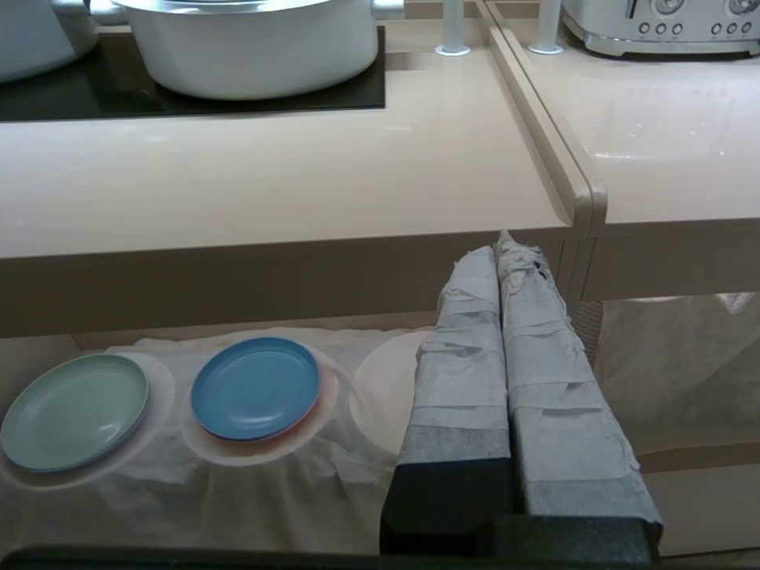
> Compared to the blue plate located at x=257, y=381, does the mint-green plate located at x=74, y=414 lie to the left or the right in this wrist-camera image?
left
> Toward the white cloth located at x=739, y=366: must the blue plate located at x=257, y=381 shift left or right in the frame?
right
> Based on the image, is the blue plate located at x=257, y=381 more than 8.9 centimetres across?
Yep
